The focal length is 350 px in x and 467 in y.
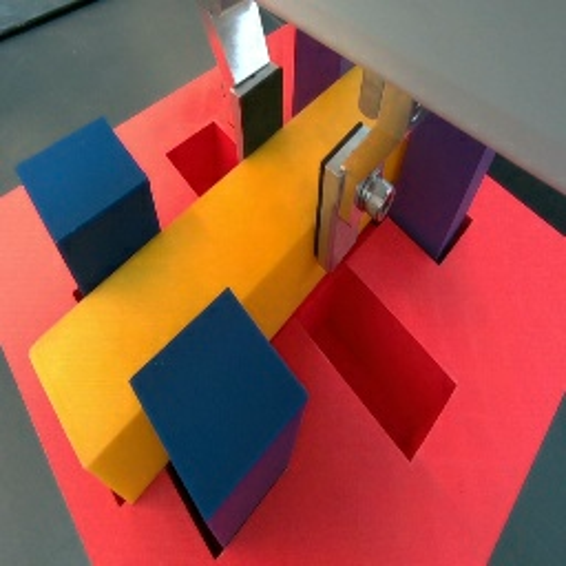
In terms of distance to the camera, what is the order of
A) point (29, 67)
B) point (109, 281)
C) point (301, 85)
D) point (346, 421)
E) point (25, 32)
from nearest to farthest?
point (109, 281), point (346, 421), point (301, 85), point (29, 67), point (25, 32)

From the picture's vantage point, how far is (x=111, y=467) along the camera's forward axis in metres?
0.10

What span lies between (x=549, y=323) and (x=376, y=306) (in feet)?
0.26

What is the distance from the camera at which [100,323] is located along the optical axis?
10.5 centimetres

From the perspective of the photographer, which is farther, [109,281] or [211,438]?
[109,281]

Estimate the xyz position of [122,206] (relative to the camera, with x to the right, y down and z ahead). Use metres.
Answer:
(-0.048, -0.018, 0.106)

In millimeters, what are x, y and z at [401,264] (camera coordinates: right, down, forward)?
(61, -7, 168)

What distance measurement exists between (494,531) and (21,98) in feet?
1.25

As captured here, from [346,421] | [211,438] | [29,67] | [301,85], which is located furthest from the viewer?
[29,67]

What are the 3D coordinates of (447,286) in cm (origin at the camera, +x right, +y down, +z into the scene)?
(8.1, 0.1, 16.4)

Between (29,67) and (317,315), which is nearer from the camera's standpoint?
(317,315)

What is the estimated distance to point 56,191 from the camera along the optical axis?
103mm

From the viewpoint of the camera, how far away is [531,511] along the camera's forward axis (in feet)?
0.58

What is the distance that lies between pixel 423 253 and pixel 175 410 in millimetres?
137

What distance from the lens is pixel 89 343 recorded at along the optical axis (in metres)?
0.10

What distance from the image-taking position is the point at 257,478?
89mm

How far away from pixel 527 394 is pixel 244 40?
15.5 cm

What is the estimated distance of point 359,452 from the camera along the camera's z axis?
130mm

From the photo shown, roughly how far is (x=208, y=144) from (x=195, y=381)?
154mm

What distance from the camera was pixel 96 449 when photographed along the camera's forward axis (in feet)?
0.29

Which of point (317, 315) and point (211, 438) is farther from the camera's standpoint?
point (317, 315)

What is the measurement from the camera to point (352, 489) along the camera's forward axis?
0.12 m

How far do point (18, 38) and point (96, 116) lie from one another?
0.397 ft
